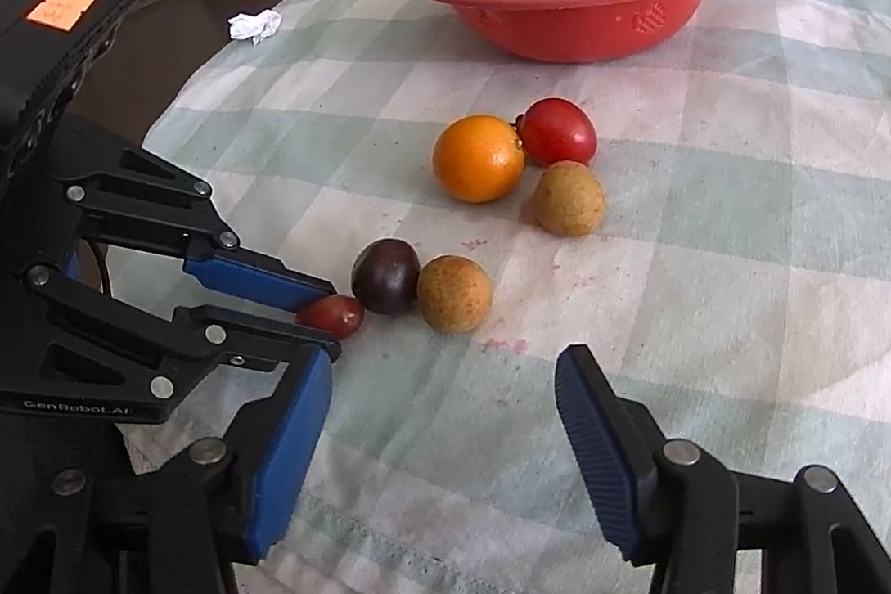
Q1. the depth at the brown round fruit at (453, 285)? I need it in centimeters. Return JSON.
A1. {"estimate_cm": 16.6}

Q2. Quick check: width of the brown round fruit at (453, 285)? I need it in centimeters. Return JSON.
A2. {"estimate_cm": 2.5}

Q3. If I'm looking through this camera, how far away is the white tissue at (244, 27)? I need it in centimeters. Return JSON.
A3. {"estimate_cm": 39.6}

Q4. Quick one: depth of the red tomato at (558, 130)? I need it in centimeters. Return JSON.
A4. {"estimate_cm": 19.3}

